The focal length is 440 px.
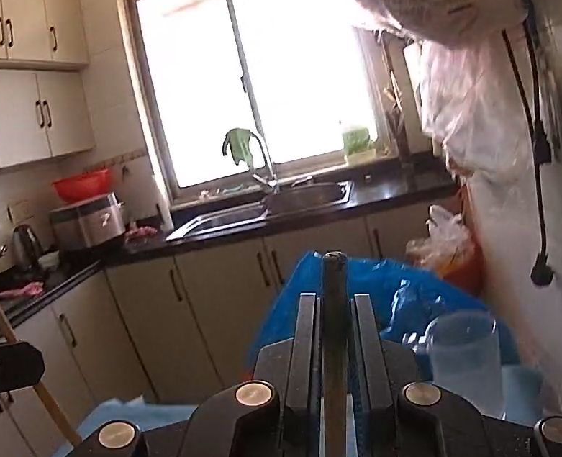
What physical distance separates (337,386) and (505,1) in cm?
47.6

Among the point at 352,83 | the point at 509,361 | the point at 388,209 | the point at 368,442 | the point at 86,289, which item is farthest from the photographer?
the point at 352,83

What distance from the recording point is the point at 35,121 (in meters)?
1.774

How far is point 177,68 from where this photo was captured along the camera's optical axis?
7.014ft

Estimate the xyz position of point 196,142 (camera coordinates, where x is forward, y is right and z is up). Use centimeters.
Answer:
(222.3, -43.9, 43.8)

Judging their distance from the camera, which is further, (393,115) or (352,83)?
(352,83)

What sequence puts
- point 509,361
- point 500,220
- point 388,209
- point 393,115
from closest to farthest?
point 509,361, point 500,220, point 388,209, point 393,115

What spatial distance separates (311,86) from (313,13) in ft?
1.182

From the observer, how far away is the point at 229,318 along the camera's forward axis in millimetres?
1692

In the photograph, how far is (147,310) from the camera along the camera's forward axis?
1.765 metres

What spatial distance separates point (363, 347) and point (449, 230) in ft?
3.893

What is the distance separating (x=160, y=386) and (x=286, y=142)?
4.254 ft

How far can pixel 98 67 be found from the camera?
2101 millimetres

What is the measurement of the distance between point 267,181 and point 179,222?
20.08 inches

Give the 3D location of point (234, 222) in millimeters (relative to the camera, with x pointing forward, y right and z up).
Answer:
(1712, -179, 24)

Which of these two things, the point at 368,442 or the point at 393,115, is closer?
the point at 368,442

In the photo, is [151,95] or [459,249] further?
[151,95]

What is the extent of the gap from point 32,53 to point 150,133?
0.752 meters

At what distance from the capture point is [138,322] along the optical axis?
1795mm

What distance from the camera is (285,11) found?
194.0cm

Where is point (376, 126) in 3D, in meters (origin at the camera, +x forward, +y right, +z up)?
(1.980, 0.441, 0.473)

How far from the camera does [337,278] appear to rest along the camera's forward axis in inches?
4.79

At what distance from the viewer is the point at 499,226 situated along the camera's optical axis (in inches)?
36.42
